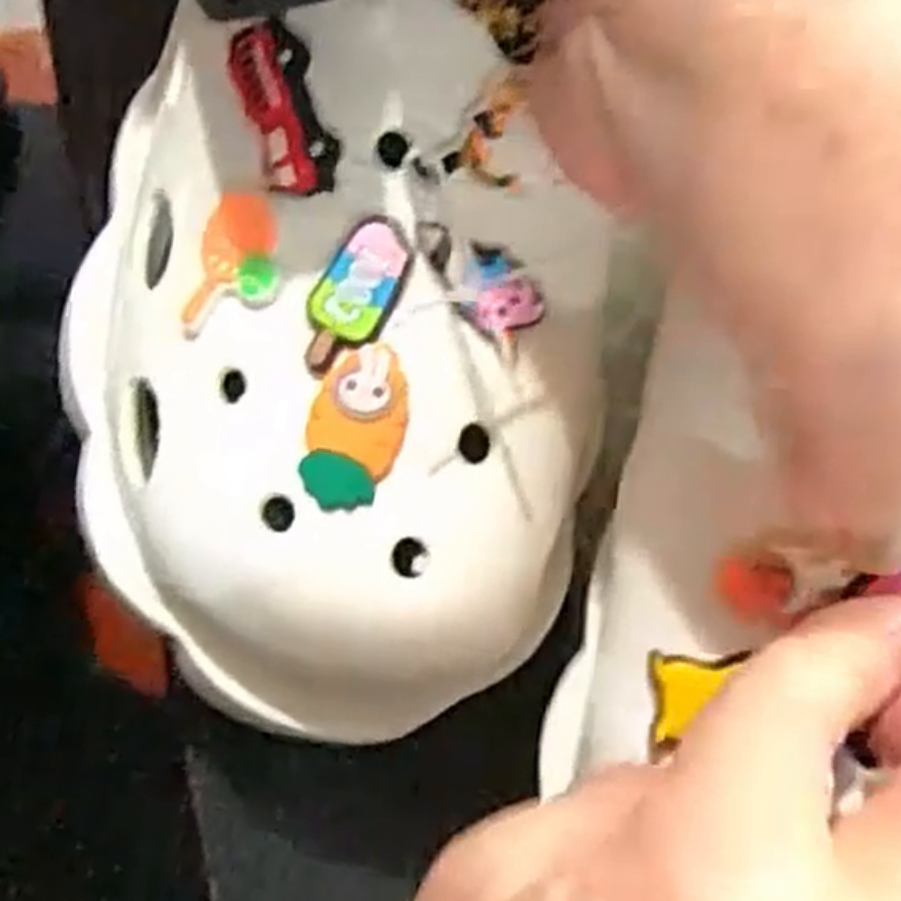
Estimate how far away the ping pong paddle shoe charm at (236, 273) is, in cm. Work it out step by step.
Edges: (233, 191), (194, 335)
Physical size ≈ 2.9 cm
Size in pixels = sqrt((233 - 194)^2 + (335 - 191)^2) = 149 px
Focal length ≈ 1190 px
Depth = focal length * physical size / size in pixels = 1190 * 2.9 / 149 = 23.2 cm
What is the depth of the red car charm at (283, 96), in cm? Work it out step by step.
Edges: (255, 23), (312, 196)
Physical size ≈ 3.5 cm
Size in pixels = sqrt((312 - 255)^2 + (196 - 23)^2) = 182 px
Depth = focal length * physical size / size in pixels = 1190 * 3.5 / 182 = 22.9 cm
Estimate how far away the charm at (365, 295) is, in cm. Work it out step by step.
Edges: (398, 226), (309, 369)
Physical size ≈ 3.2 cm
Size in pixels = sqrt((398 - 309)^2 + (369 - 226)^2) = 168 px
Depth = focal length * physical size / size in pixels = 1190 * 3.2 / 168 = 22.7 cm
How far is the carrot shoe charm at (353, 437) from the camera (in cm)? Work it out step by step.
Edges: (379, 343), (332, 512)
Physical size ≈ 3.2 cm
Size in pixels = sqrt((379 - 332)^2 + (512 - 343)^2) = 175 px
Depth = focal length * physical size / size in pixels = 1190 * 3.2 / 175 = 21.8 cm
